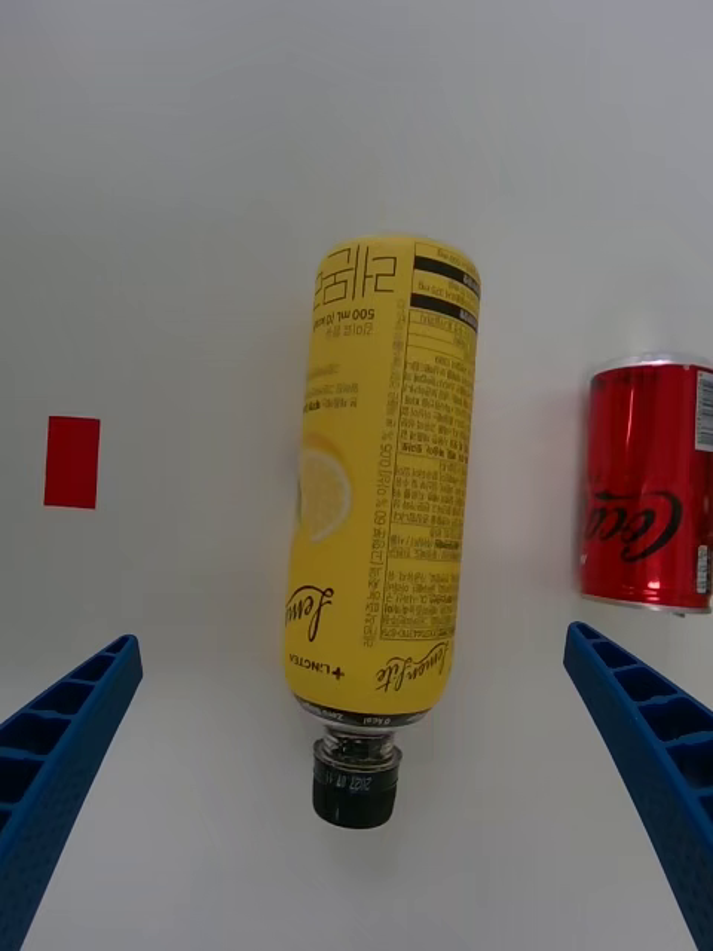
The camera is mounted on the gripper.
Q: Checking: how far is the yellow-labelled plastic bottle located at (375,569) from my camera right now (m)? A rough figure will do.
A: 0.19 meters
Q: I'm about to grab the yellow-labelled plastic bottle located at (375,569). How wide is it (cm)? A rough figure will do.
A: 6 centimeters
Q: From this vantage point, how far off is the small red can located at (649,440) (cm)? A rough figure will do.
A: 23 centimeters
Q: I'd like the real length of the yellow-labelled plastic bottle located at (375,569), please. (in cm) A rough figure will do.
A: 20 centimeters
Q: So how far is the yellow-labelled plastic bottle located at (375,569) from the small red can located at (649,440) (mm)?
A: 129 millimeters
